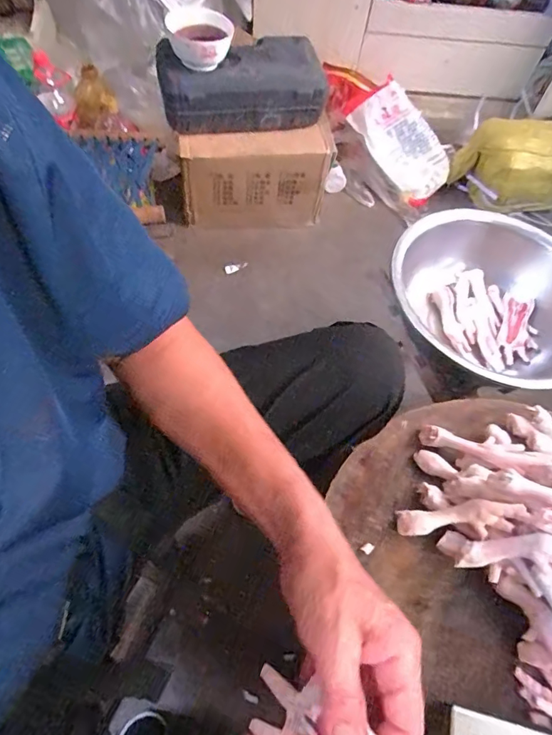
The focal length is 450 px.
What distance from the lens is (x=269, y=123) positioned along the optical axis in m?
0.929

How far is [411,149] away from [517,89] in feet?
1.104

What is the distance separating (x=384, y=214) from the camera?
1162 millimetres

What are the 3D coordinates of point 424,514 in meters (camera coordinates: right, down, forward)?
(0.155, 0.153, 0.481)

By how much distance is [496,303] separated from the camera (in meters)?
0.746

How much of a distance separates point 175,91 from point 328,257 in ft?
1.505

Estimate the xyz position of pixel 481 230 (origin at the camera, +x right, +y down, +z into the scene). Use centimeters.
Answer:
(33.6, -22.6, 73.4)

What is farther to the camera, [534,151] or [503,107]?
[503,107]

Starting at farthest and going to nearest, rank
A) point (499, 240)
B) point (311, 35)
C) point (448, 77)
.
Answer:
1. point (448, 77)
2. point (311, 35)
3. point (499, 240)

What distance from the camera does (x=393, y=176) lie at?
1193 mm

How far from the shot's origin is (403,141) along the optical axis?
113.1 cm

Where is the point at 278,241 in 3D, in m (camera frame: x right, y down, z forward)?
(0.006, -0.302, 1.070)

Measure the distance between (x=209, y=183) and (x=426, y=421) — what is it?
0.717 meters

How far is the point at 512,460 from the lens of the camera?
0.501 metres

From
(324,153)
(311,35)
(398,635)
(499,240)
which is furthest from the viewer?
(311,35)

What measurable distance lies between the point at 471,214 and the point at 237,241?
531 millimetres

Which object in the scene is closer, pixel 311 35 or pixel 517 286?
pixel 517 286

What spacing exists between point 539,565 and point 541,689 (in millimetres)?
109

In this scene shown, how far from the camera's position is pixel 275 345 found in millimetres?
461

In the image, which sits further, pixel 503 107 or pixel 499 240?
pixel 503 107

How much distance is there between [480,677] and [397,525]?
0.145 m

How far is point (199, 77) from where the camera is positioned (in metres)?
0.847

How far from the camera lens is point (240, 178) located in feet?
3.234
